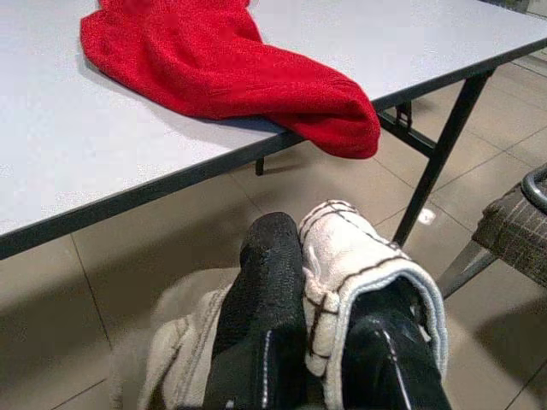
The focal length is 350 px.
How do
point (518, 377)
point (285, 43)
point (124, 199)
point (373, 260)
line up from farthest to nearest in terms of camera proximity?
point (518, 377), point (285, 43), point (124, 199), point (373, 260)

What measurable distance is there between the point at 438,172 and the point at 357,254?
0.645 metres

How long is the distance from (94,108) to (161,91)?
4.9cm

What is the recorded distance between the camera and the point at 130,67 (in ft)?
0.870

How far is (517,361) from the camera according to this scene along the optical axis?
80.8 centimetres

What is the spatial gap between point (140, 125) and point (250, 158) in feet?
0.258

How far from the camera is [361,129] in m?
0.216

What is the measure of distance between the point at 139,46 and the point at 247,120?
11.6cm

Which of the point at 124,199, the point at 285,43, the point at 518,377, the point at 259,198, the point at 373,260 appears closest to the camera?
the point at 373,260

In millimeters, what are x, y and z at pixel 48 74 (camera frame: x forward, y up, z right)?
(271, 105, -179)

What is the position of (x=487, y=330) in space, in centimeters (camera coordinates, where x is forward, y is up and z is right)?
(85.1, -30.1, 52.2)

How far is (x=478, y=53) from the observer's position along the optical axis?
0.369 metres

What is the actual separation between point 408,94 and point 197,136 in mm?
190

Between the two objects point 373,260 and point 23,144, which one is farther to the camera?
point 23,144

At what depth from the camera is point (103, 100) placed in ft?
0.826

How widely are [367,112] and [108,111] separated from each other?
177 millimetres

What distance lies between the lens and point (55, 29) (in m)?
0.328

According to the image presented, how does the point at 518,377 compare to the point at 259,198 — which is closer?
the point at 518,377

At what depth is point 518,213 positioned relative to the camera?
619 mm

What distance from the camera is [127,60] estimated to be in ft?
0.882

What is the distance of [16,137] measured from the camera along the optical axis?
0.219 metres

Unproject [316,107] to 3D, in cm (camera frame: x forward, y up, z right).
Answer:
(21.9, 6.4, 2.6)

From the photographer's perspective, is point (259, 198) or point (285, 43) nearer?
point (285, 43)
